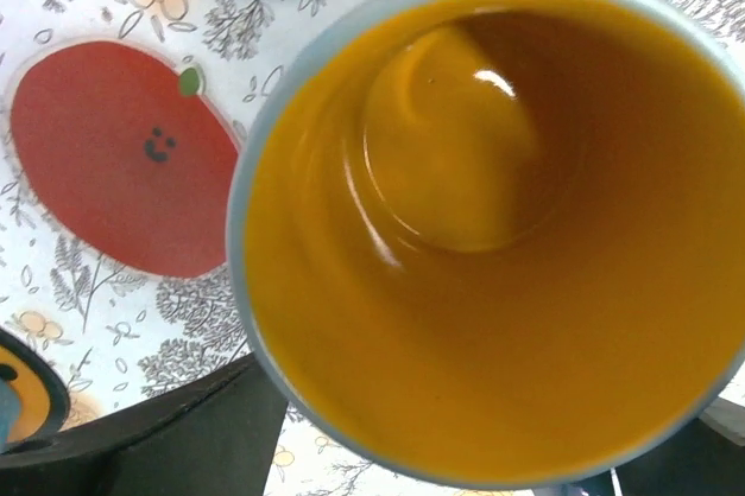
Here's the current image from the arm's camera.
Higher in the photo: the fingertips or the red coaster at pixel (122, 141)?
the red coaster at pixel (122, 141)

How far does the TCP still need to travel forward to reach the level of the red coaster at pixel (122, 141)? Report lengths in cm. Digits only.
7.2

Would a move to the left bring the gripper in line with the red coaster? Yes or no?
yes

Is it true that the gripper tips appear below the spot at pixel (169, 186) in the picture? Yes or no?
yes

